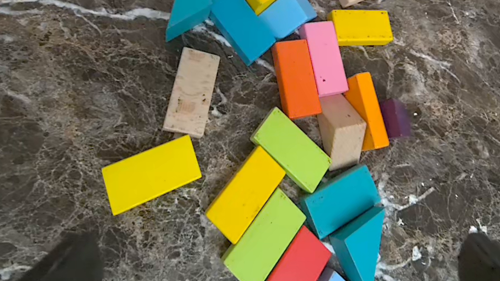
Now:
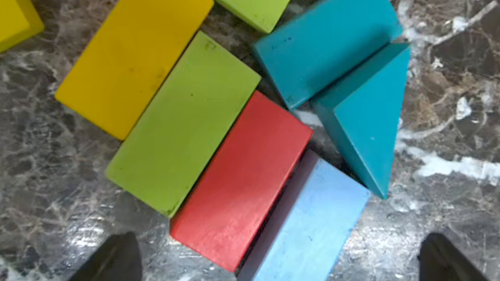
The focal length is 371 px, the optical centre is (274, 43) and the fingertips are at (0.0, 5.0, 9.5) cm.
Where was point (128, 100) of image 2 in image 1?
[240, 221]
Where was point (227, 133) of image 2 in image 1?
[287, 248]
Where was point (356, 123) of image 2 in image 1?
[355, 250]
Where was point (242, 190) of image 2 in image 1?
out of view
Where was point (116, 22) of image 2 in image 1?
[239, 178]
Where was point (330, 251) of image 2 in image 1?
out of view
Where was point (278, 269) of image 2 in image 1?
out of view
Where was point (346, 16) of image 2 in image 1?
[351, 188]
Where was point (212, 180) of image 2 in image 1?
[277, 275]
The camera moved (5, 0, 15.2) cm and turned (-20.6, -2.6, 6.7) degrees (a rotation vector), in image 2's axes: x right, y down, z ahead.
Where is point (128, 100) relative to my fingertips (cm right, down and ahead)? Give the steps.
Match in image 1: (240, 221)
Lens distortion: small
With the camera's turn undone = (240, 221) rotated by (20.6, 2.6, -6.7) degrees = (271, 77)
Shift in x = 271 - 128 = 143 px
Pixels from centre = 271 - 274 = -3 px
Depth = (focal length * move right - pixels from centre * move ahead) / shift = (371 * 5 - (-3) * 15.2) / 143 = (1855 - (-45.6)) / 143 = 1900.6 / 143 = 13.3 cm
Right of the camera ≈ -5.3 cm
Down from the camera ≈ 1.9 cm
From the fingertips = (right, down, depth) - fingertips = (-5.3, 1.9, 13.3) - (0.0, 5.0, 9.5) = (-5.3, -3.1, 3.8) cm
If I closed now, would that point be between the fingertips? no
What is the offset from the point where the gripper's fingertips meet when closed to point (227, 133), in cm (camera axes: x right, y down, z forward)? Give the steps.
Match in image 1: (287, 248)
Lens distortion: small
With the camera's turn undone = (287, 248) rotated by (20.6, 2.6, -6.7) degrees = (315, 95)
Shift in x = 315 - 227 = 88 px
Pixels from centre = 315 - 274 = 41 px
Depth = (focal length * move right - pixels from centre * move ahead) / shift = (371 * 5 - 41 * 15.2) / 88 = (1855 - 623.2) / 88 = 1231.8 / 88 = 14.0 cm
Right of the camera ≈ -1.8 cm
Down from the camera ≈ 3.2 cm
From the fingertips = (right, down, depth) - fingertips = (-1.8, 3.2, 14.0) - (0.0, 5.0, 9.5) = (-1.8, -1.8, 4.5) cm
If I closed now, would that point be between the fingertips? no
